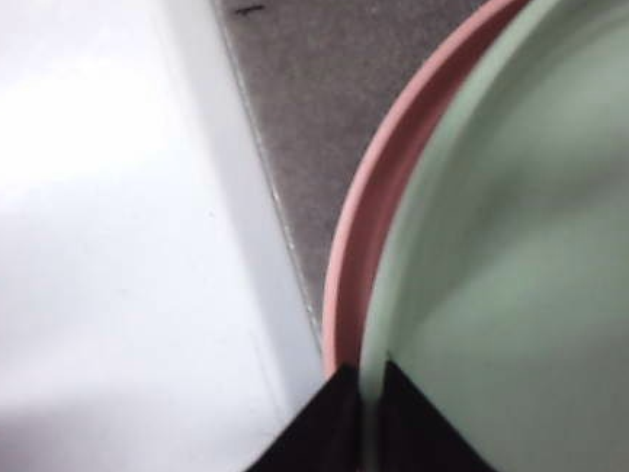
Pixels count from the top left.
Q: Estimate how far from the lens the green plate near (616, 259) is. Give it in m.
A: 0.134
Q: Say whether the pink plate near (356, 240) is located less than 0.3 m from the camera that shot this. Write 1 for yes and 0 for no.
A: 1
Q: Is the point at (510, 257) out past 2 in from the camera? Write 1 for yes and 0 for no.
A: 1
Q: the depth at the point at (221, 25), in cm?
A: 18.8
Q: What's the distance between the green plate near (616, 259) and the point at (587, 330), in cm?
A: 1.6
